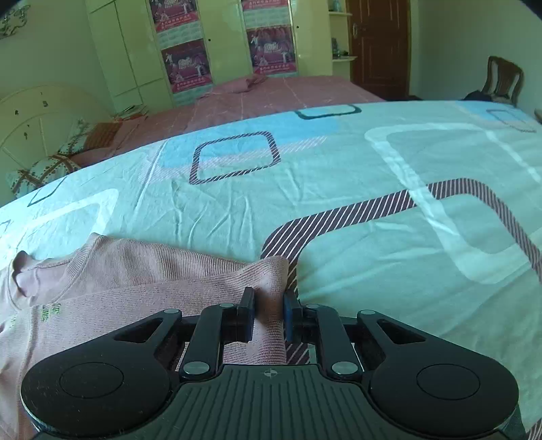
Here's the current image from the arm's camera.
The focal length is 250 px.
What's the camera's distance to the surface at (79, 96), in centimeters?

About 130.6 centimeters

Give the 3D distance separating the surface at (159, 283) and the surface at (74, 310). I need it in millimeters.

About 89 millimeters

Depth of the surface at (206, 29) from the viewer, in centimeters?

About 154.5 centimeters

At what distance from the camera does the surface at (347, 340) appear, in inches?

About 2.8 inches

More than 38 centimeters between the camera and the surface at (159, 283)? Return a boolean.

False

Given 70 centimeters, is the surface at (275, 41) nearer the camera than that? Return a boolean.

False

